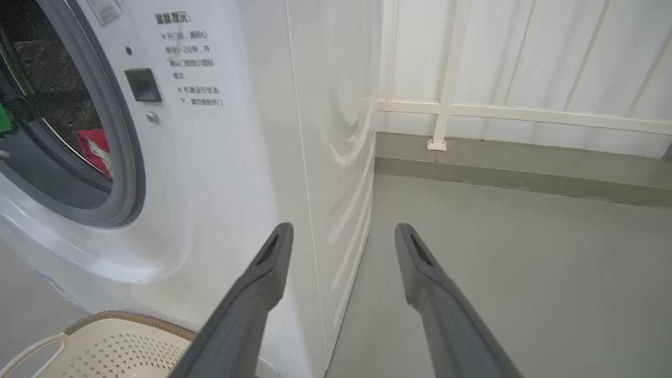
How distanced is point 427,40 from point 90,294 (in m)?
1.218

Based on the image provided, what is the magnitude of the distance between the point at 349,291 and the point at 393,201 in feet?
1.416

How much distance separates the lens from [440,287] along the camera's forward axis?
7.5 centimetres

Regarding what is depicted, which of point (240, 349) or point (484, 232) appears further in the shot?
point (484, 232)

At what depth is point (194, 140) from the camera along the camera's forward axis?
0.168 meters

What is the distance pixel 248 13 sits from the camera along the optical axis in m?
0.125

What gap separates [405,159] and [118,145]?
928 millimetres

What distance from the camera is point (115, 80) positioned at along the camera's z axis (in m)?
0.186

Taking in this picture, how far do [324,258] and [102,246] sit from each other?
312 mm

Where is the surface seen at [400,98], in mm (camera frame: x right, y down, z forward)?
(277, -472, 1087)

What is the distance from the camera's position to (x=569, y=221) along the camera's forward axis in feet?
2.580

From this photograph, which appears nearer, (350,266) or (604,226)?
(350,266)

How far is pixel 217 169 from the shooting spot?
0.582 ft

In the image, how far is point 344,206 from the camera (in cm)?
39.6

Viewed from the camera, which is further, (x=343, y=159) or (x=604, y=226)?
(x=604, y=226)

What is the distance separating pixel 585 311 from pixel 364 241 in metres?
0.513

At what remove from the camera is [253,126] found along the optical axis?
0.151 m

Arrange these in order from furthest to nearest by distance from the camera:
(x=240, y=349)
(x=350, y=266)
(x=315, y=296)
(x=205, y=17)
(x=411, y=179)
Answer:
1. (x=411, y=179)
2. (x=350, y=266)
3. (x=315, y=296)
4. (x=205, y=17)
5. (x=240, y=349)

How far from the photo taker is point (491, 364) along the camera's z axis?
0.182ft

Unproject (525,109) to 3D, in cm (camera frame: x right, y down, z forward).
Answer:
(69.8, -36.9, 92.5)

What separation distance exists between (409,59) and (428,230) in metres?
0.692

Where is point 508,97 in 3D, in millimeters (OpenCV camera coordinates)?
(646, -418, 938)

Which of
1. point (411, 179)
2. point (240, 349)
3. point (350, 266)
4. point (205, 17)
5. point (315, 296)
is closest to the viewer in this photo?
point (240, 349)
